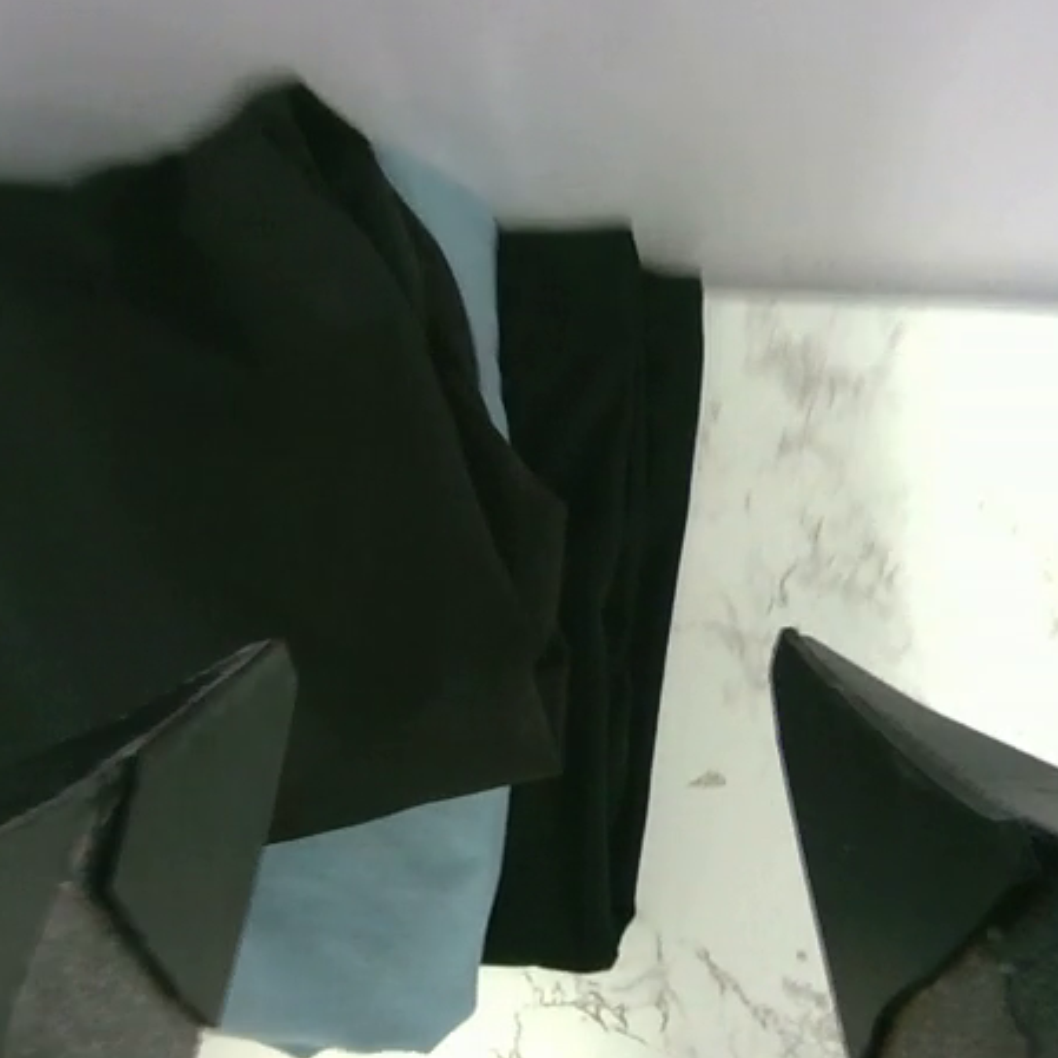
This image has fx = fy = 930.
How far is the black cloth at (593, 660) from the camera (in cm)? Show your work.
Actual size ≈ 24.1 cm
Edge pixels: (588, 969), (601, 232)
Size in the image = √((601 - 588)² + (969 - 232)²) = 737 px
Depth = focal length × actual size / size in the image = 930 × 24.1 / 737 = 30.4 cm
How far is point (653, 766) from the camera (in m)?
0.313
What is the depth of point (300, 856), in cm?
25.6
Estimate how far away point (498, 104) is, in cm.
24.8
